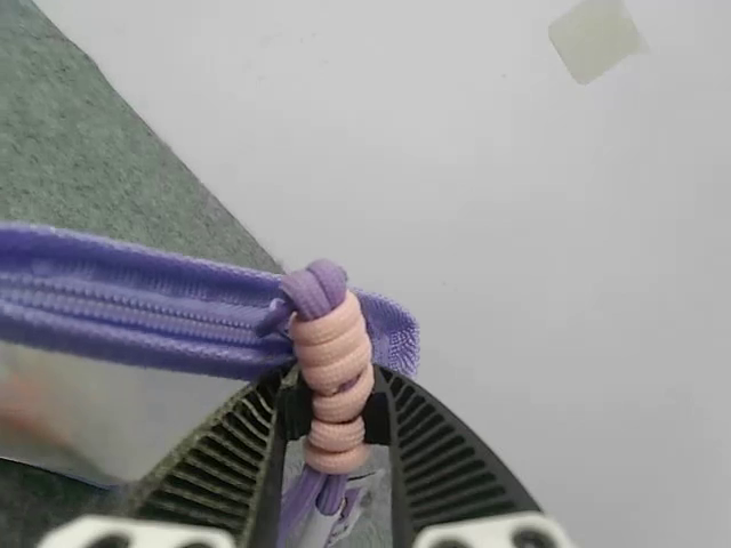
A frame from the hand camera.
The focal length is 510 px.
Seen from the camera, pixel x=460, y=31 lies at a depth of 45cm.
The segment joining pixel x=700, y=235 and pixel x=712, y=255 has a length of 2cm.
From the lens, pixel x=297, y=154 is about 51cm away.
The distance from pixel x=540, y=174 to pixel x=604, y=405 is 25cm.
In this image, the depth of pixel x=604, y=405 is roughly 53cm.
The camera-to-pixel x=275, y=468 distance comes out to 10cm.
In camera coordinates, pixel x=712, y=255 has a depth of 47cm.
